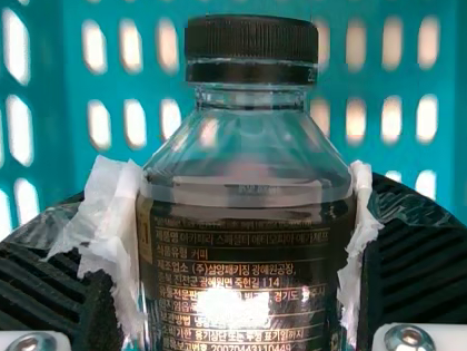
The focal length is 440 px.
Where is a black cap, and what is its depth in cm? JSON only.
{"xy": [230, 48], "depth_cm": 10.2}
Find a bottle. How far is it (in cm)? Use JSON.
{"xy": [246, 205], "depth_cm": 9.6}
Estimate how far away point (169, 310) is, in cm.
10.2
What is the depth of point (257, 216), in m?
0.096
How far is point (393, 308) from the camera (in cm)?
8.1
